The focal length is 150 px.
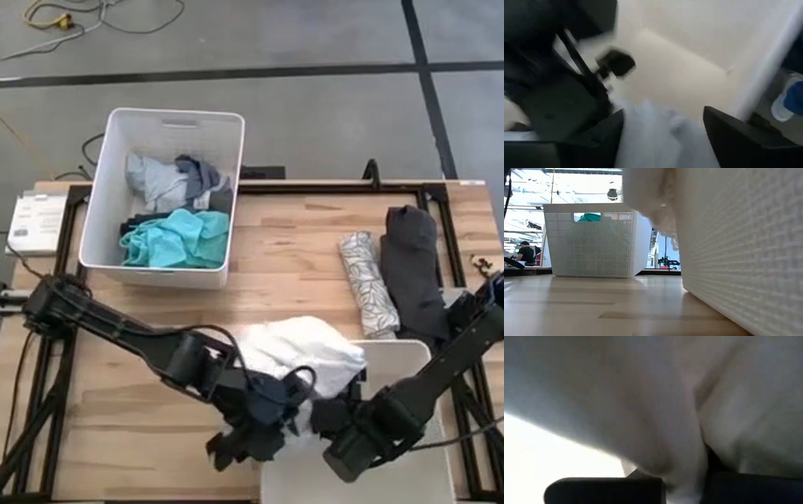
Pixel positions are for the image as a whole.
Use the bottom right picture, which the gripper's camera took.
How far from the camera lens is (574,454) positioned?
0.642 feet

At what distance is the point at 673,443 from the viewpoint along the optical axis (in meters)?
0.072

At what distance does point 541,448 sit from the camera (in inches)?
7.43

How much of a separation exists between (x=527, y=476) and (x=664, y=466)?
0.209 m

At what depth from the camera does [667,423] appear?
2.79 inches

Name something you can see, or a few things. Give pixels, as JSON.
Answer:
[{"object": "white garment", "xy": [697, 453]}]

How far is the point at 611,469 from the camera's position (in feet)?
0.648

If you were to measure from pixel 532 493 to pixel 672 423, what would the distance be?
0.742 feet

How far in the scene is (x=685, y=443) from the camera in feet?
0.234

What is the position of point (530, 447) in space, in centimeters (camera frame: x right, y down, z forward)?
(-15.6, 3.3, 18.6)

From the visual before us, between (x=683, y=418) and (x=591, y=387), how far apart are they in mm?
50

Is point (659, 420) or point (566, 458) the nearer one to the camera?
point (659, 420)

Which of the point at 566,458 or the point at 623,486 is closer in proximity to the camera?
the point at 623,486

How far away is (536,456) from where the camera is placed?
189mm

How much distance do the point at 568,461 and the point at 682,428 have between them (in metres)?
0.185

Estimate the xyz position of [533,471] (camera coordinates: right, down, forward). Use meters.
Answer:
(-0.155, 0.065, 0.190)

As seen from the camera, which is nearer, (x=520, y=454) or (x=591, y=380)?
(x=591, y=380)

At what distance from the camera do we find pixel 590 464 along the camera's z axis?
197mm
